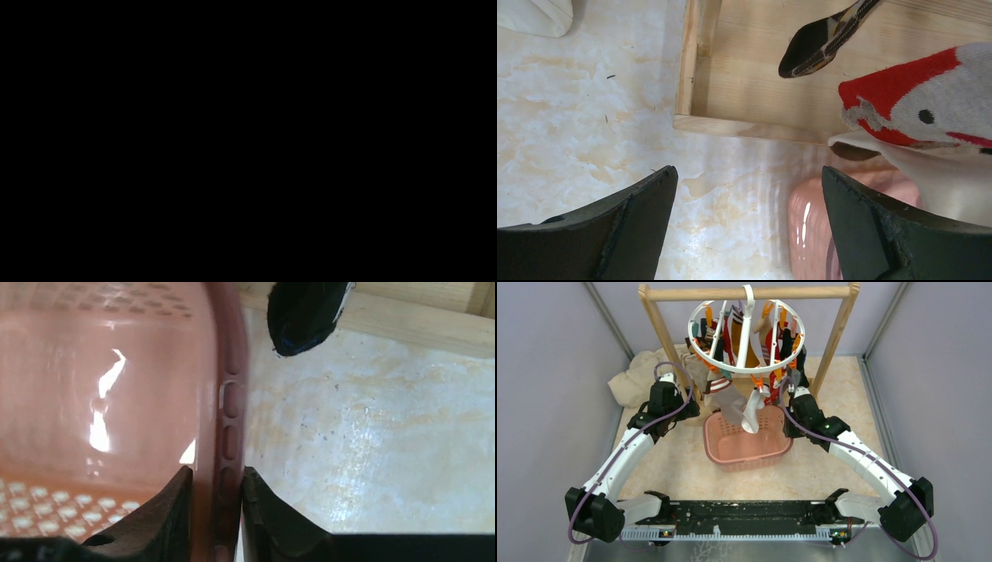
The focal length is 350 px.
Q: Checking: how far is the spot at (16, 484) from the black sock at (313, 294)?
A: 28.7 cm.
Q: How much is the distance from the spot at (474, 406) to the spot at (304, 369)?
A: 13.2 cm.
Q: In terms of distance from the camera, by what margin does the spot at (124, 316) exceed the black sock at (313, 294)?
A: 9.7 cm.
